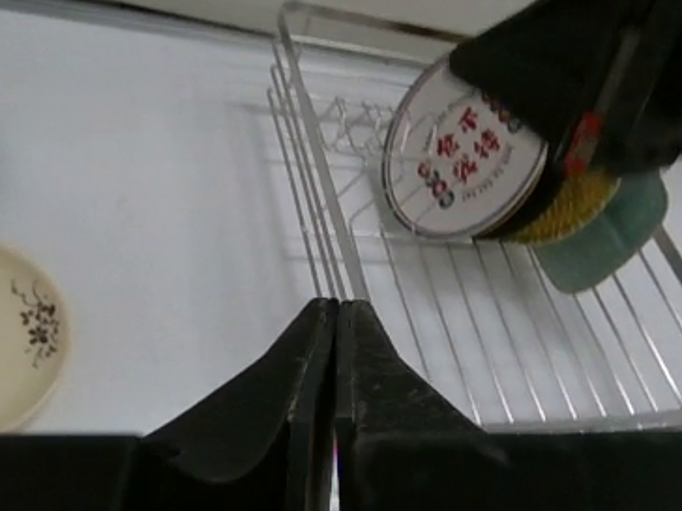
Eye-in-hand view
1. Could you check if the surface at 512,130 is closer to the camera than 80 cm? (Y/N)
Y
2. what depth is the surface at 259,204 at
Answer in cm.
61.3 cm
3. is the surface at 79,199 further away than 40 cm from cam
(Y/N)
Y
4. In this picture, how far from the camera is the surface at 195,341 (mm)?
511 mm
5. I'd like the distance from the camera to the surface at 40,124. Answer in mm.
582 mm
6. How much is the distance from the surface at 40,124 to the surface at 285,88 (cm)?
21.2 cm
